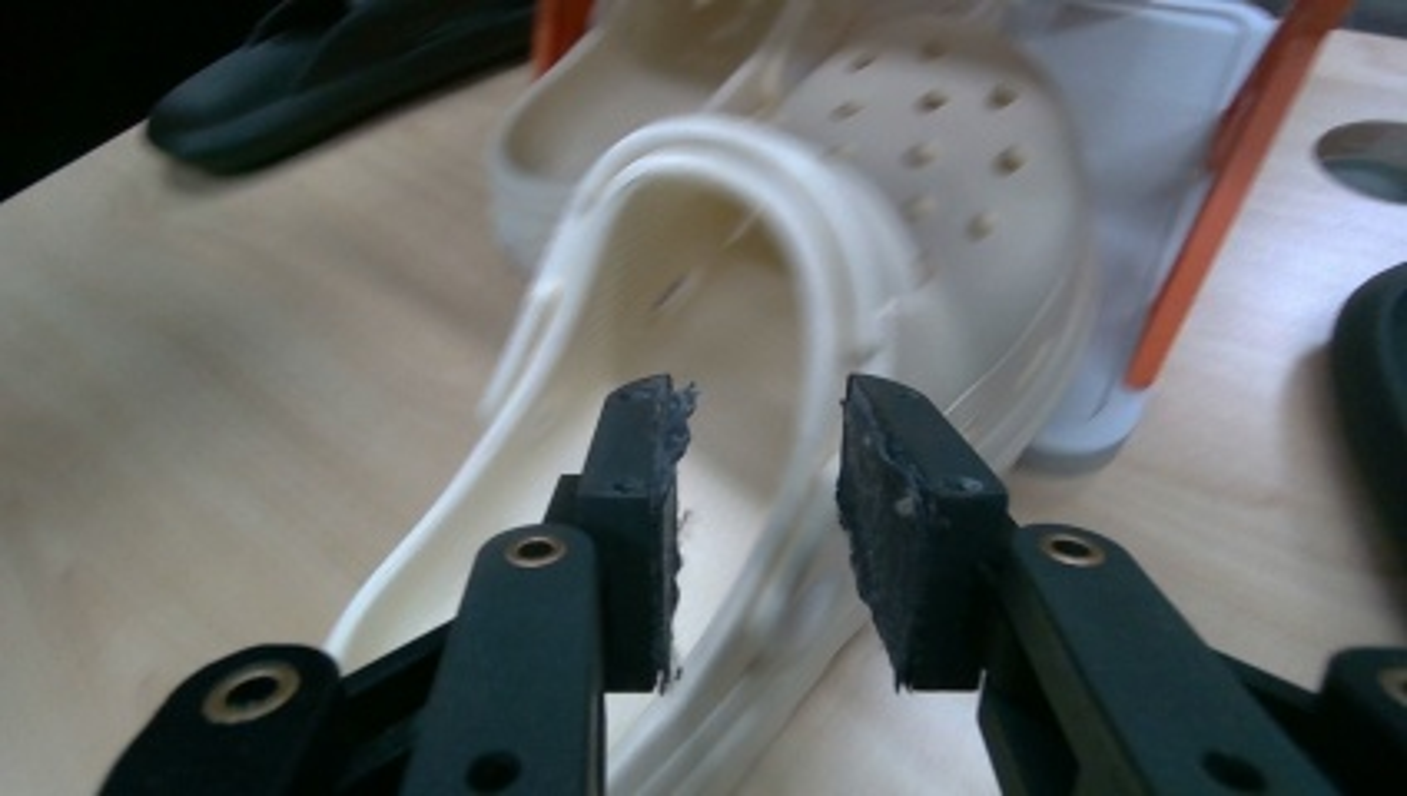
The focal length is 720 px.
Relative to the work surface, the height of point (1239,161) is 0.060 meters.
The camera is 0.191 meters above the work surface.
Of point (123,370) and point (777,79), point (777,79) is higher.
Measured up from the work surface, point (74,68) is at 0.019 meters.
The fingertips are 0.097 meters off the work surface.
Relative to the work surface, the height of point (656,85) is 0.045 meters.
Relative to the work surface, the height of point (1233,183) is 0.056 meters.
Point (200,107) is 0.029 meters above the work surface.
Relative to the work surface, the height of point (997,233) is 0.062 meters.
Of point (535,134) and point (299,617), point (535,134) is higher.
